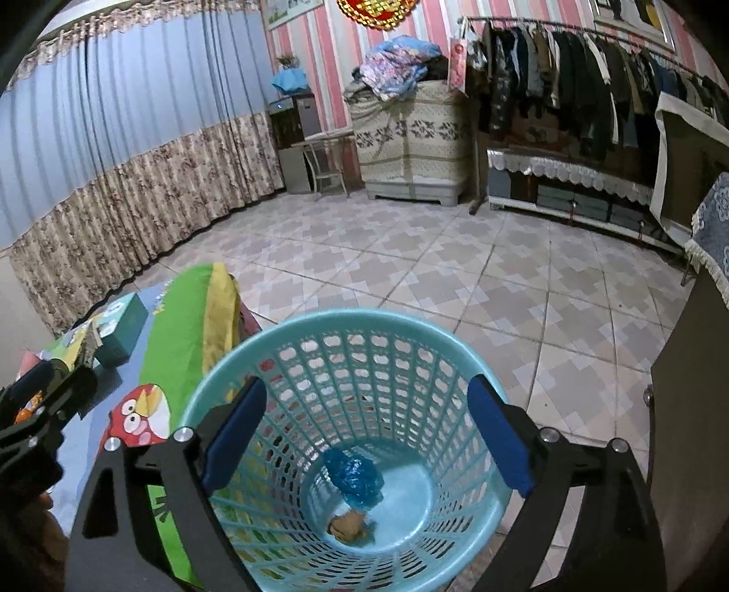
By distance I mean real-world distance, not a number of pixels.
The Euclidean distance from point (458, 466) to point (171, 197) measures 8.9 feet.
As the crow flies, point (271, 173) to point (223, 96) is 3.4 feet.
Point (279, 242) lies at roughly 5.6 feet from the camera.
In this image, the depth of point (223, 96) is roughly 6.2 feet.
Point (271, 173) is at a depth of 8.7 feet.
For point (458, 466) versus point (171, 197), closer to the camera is point (458, 466).
